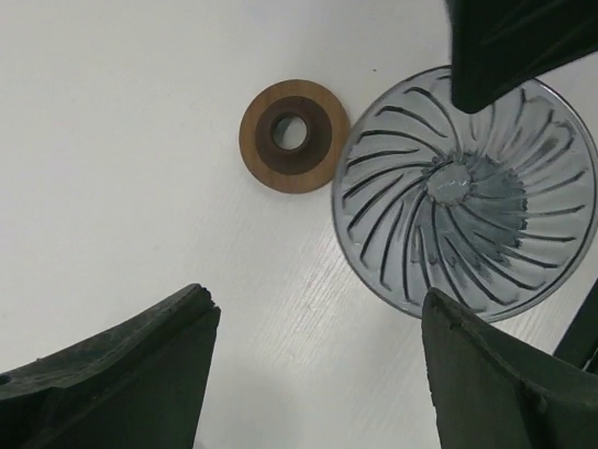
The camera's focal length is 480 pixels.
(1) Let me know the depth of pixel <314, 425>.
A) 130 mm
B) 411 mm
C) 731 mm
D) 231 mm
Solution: B)
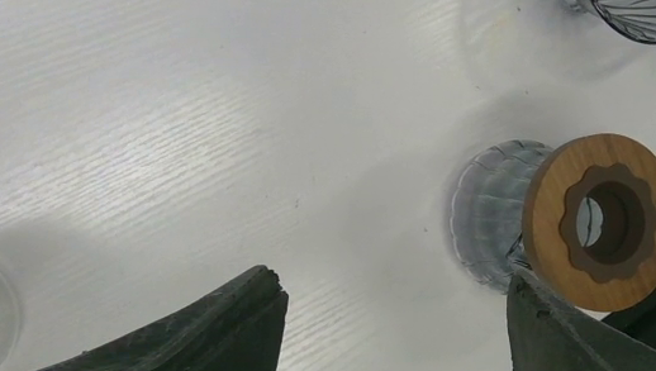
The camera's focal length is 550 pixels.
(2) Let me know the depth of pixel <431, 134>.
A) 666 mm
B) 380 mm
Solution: B)
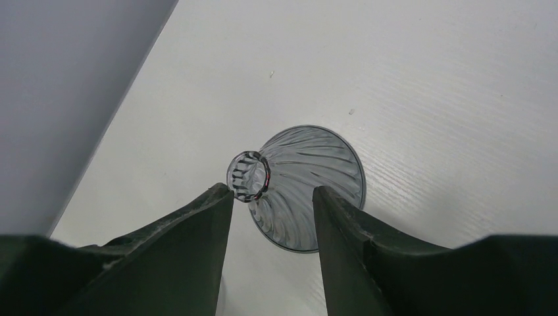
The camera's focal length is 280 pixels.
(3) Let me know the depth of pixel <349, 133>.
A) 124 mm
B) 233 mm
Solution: B)
